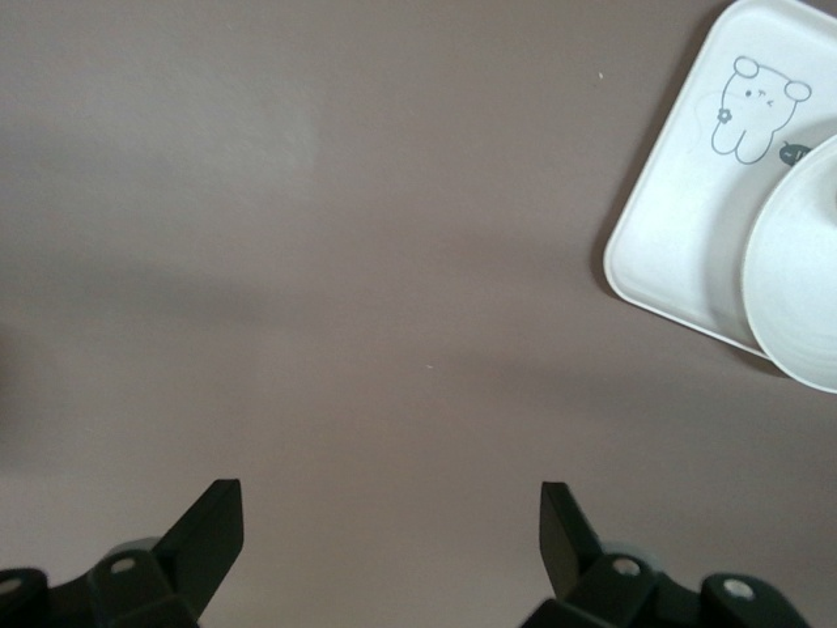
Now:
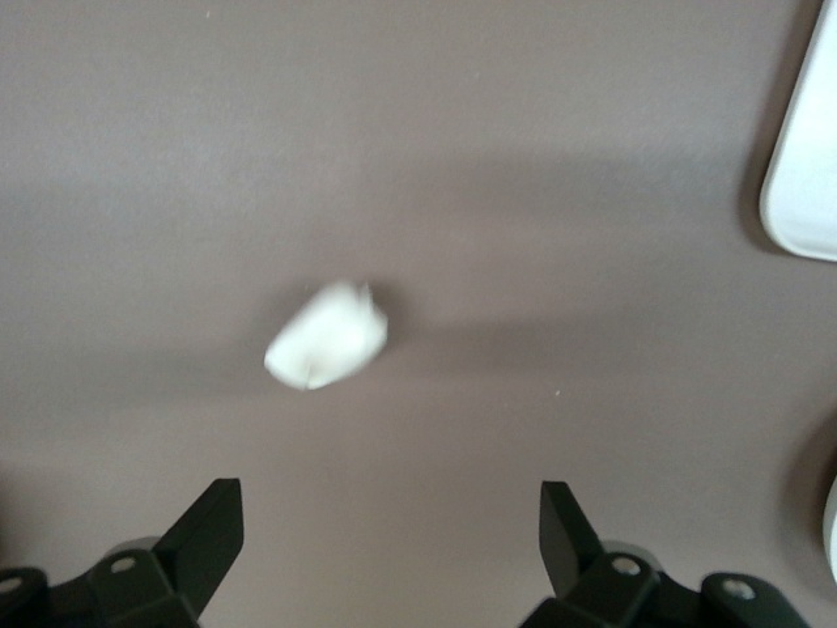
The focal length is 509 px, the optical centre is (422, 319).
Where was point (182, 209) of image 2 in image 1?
[177, 159]
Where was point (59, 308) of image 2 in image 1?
[68, 210]
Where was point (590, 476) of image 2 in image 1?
[445, 442]
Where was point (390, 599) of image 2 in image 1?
[267, 507]
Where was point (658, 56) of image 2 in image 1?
[546, 130]
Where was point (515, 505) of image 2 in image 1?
[382, 451]
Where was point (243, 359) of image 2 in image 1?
[196, 282]
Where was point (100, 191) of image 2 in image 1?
[120, 132]
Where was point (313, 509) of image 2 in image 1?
[222, 415]
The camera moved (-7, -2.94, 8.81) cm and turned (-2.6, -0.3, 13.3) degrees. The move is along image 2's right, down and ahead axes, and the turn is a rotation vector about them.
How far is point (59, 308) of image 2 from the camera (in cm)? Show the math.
Same point in image 1: (68, 210)
Lens distortion: small
Corrected for the turn = (68, 210) rotated by (2.6, 0.3, -13.3) degrees = (51, 271)
Disparity in y = 271 - 308 = -37 px
Pixels from centre = 271 - 319 = -48 px
Depth = (focal length · move down - pixels from centre · move ahead) / disparity = (509 · (-2.94) - (-48) · 8.81) / (-37) = (-1496.46 - (-422.88)) / (-37) = -1073.58 / (-37) = 29.0 cm
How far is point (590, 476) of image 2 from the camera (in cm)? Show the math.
Same point in image 1: (445, 442)
Lens distortion: small
Corrected for the turn = (445, 442) rotated by (2.6, 0.3, -13.3) degrees = (472, 409)
Disparity in x = 472 - 590 = -118 px
Pixels from centre = 472 - 422 = 50 px
Depth = (focal length · move right - pixels from centre · move ahead) / disparity = (509 · (-7) - 50 · 8.81) / (-118) = (-3563 - 440.5) / (-118) = -4003.5 / (-118) = 33.9 cm
